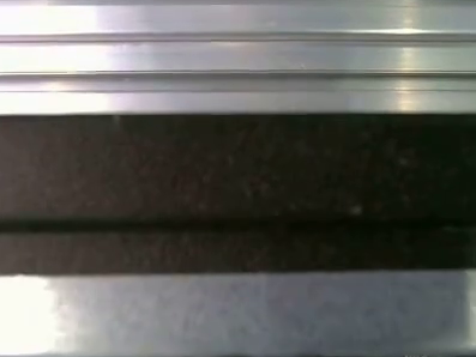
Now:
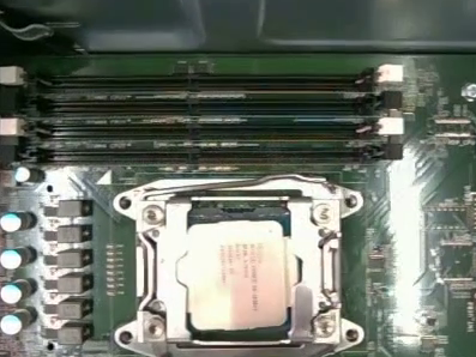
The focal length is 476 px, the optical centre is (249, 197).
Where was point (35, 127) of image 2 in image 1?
hidden
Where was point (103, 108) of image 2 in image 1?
hidden
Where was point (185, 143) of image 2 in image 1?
hidden
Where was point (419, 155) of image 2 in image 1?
hidden
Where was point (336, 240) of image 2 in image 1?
out of view
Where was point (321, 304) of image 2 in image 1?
out of view
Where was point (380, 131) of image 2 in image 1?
hidden
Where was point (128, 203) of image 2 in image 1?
out of view
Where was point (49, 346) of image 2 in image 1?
out of view
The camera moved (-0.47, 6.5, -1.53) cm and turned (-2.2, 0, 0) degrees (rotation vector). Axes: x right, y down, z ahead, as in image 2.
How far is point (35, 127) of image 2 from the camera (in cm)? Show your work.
In image 1: hidden, so can't triangulate
Depth ≈ 18.6 cm
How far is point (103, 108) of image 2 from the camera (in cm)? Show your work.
In image 1: hidden, so can't triangulate
Depth ≈ 19.6 cm
